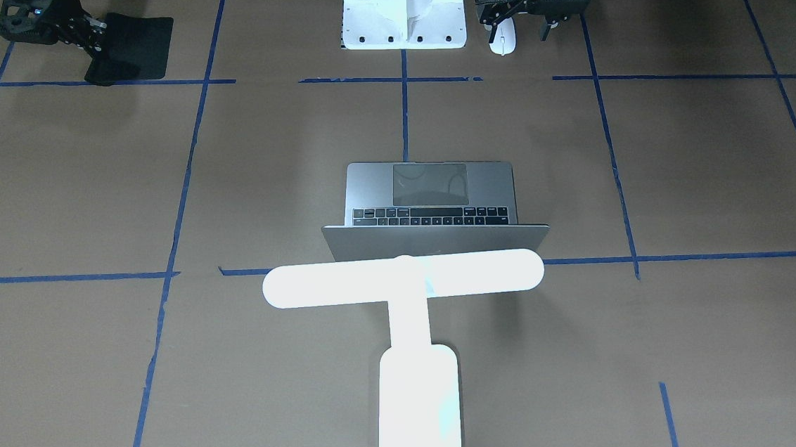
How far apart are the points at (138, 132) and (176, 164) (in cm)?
11.0
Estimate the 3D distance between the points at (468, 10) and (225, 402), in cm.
88.1
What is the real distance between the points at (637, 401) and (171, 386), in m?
0.721
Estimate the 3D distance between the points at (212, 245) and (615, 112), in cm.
80.8
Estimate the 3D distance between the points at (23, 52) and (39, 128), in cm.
19.0
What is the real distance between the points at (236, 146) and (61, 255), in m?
0.335
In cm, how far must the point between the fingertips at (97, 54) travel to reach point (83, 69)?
4.4
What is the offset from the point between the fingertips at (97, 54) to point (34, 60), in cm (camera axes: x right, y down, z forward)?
-13.3, 0.8, 0.9
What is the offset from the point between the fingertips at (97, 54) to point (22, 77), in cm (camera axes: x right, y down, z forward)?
-14.7, 4.6, -0.2
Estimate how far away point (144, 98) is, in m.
0.955
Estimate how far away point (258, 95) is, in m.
0.966
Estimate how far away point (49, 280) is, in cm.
80.2
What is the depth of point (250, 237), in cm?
84.2
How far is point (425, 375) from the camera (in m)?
0.434
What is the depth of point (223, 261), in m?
0.824
